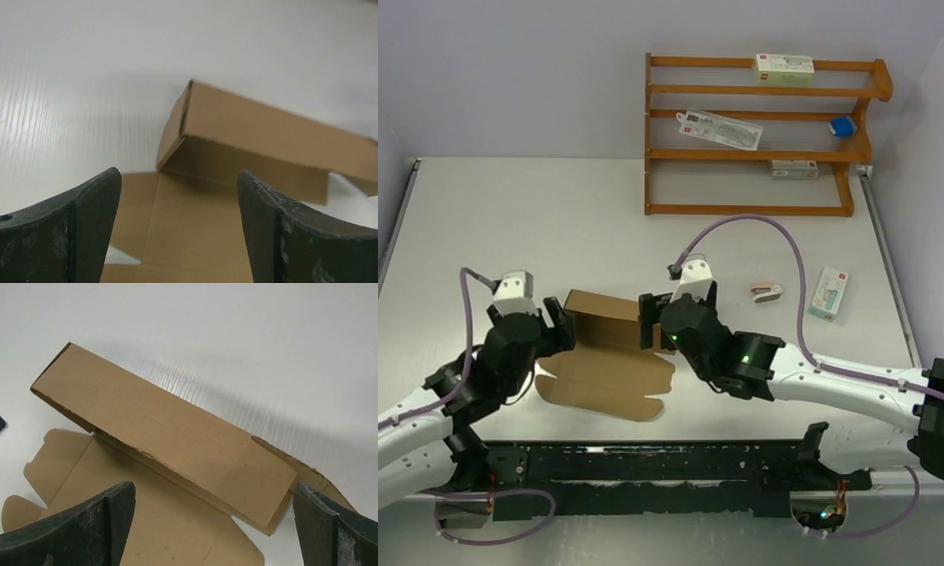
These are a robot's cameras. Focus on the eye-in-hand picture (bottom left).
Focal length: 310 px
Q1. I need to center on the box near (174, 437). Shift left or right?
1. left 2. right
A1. 1

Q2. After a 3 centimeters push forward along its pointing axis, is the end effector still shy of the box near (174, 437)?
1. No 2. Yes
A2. 2

